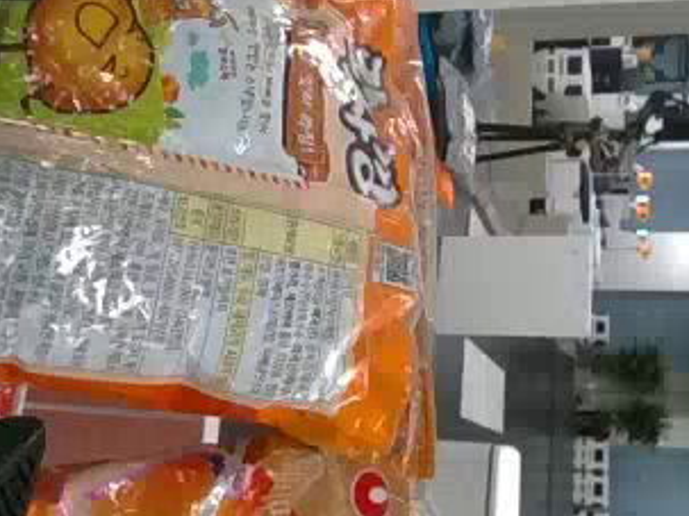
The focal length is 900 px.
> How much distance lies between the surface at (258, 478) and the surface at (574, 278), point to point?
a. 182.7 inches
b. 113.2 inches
a.
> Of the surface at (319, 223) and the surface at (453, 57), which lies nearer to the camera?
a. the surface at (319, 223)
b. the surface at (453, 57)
a.
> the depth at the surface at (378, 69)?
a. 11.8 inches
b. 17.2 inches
a.
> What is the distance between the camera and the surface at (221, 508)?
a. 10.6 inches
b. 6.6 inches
a.
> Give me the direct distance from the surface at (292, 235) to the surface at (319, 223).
0.4 inches
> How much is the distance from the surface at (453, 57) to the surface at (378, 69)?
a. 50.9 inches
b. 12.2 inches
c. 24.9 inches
a.
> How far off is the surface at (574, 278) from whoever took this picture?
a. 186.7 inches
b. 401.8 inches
a.
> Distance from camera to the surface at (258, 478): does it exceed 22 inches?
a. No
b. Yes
a.
